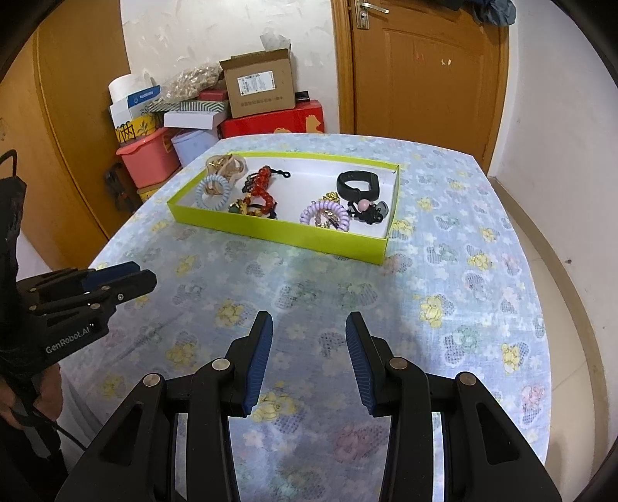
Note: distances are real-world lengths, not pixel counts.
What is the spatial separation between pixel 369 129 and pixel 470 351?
1.039 metres

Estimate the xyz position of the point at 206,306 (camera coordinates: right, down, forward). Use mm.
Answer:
(-93, 42, 201)

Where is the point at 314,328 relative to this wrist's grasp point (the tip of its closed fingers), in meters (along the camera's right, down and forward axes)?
(0.004, 0.017, 0.051)

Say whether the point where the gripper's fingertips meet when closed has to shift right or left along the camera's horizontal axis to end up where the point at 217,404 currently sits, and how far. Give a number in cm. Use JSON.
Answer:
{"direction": "left", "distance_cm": 2.8}

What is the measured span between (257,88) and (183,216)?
701mm

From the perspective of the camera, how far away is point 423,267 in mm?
208

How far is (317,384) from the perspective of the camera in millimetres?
150

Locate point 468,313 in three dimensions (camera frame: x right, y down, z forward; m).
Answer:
(0.139, 0.047, 0.169)

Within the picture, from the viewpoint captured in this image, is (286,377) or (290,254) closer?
(286,377)

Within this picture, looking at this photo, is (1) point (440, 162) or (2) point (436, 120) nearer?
(1) point (440, 162)

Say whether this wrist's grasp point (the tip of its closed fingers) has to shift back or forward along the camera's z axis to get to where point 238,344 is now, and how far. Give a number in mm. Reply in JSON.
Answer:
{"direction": "back", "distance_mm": 39}

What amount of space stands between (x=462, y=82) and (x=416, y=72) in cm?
25.8

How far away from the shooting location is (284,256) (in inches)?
9.15

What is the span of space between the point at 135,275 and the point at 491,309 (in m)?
0.301

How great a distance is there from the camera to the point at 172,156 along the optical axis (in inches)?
31.35

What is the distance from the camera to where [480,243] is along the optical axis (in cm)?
22.1

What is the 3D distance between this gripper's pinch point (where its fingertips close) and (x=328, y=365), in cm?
5.1

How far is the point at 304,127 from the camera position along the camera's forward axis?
32.09 inches

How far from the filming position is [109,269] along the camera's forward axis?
0.150 meters

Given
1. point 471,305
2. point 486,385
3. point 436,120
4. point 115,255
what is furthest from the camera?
point 436,120

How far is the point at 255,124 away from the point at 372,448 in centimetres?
94.8

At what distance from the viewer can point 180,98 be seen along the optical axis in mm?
607

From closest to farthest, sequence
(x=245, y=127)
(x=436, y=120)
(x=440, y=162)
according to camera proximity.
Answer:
(x=440, y=162) < (x=245, y=127) < (x=436, y=120)

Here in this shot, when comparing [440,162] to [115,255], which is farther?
[440,162]

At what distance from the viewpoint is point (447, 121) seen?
2.836 feet

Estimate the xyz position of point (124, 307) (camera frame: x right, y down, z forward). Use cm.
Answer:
(-20.4, 5.4, 20.3)
